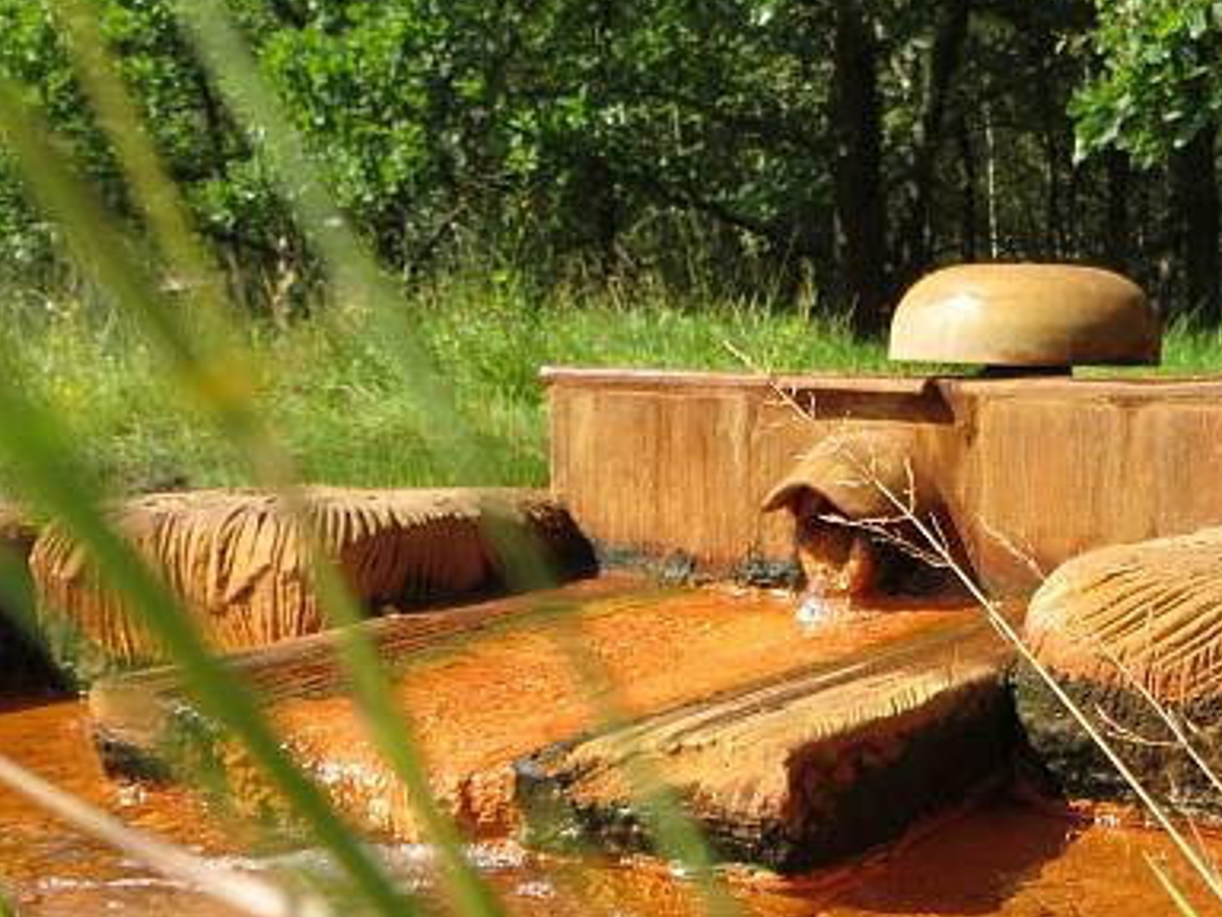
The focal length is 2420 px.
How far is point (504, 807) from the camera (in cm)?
337.3
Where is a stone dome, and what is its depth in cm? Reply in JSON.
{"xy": [1023, 319], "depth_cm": 461.7}
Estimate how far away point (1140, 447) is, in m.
4.261
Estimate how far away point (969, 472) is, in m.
4.514
